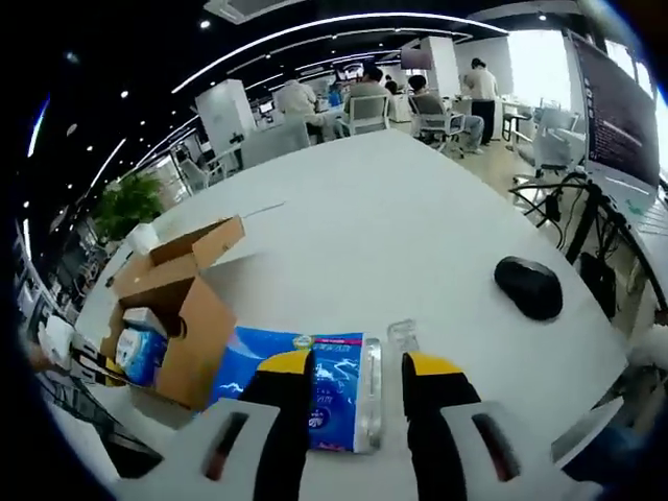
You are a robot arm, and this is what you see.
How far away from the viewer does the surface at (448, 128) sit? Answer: 85.8 inches
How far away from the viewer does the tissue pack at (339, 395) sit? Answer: 5.1 inches
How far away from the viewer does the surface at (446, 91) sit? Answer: 121.2 inches
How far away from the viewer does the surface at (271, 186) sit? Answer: 26.4 inches
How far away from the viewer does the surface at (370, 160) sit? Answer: 24.7 inches
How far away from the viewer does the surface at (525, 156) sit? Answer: 51.7 inches
